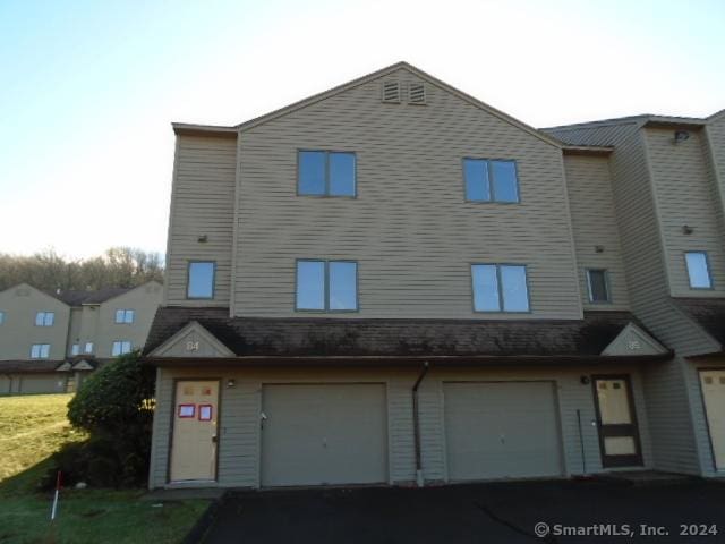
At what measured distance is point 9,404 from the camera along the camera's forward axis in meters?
21.4

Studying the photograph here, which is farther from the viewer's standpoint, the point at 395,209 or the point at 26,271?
the point at 26,271

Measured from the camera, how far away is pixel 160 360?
9836mm

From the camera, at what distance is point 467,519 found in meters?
7.90

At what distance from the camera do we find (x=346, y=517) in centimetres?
813

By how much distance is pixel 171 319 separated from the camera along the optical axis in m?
10.9

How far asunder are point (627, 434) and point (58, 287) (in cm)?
6068

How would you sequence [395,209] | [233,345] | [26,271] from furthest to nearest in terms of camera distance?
1. [26,271]
2. [395,209]
3. [233,345]

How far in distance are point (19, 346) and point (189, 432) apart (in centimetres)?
3881

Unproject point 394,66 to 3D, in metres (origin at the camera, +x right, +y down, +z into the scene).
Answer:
(0.90, -5.73, 13.36)

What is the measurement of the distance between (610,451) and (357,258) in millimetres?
7717

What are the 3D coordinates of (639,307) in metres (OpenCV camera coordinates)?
(7.33, 0.94, 12.70)

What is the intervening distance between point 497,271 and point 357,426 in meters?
5.31

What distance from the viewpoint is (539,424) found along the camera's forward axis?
11.6 meters

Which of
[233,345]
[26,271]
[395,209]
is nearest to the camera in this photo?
[233,345]

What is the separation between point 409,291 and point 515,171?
4.68 metres

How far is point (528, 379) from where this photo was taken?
1178cm

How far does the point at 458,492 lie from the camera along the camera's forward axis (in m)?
9.88

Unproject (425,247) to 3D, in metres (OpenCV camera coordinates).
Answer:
(1.61, -0.62, 12.30)

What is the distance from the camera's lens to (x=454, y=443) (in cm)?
1118

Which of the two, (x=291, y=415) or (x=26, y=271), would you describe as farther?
(x=26, y=271)

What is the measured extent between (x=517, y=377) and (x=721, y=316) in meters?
4.84

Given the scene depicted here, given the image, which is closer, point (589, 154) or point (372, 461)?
point (372, 461)
